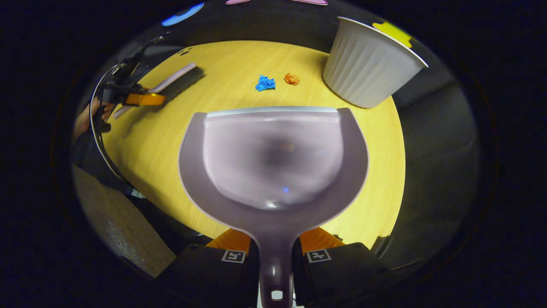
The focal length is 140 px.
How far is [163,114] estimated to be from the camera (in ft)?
0.863

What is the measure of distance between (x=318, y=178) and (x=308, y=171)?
15 mm

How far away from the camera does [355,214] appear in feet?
0.691

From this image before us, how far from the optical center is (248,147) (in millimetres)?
166

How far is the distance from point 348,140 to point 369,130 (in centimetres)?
19.3

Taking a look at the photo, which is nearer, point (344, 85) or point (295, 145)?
point (295, 145)

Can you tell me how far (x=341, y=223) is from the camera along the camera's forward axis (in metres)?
0.206

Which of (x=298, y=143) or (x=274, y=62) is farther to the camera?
(x=274, y=62)

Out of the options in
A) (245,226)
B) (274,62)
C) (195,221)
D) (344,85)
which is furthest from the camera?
(274,62)

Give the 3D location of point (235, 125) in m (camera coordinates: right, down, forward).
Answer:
(-0.051, -0.048, 0.170)

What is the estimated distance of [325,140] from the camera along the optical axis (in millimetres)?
164

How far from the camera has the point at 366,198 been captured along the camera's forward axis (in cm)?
22.1

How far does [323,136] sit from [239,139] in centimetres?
10.7

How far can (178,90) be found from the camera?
27.3 centimetres

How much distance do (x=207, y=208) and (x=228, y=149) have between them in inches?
3.41

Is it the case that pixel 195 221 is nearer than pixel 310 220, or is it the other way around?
pixel 310 220

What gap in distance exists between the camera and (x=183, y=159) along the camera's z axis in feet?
0.413

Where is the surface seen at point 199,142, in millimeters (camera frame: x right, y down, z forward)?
(-97, -22, 157)

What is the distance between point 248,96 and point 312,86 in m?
0.171

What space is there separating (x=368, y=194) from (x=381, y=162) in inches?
3.84

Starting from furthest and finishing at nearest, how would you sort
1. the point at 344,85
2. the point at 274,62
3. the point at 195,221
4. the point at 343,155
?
the point at 274,62 → the point at 344,85 → the point at 195,221 → the point at 343,155

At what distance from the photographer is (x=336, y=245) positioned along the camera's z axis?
0.242 ft

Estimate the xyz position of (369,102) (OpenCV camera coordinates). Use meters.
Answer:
(0.243, -0.160, 0.258)
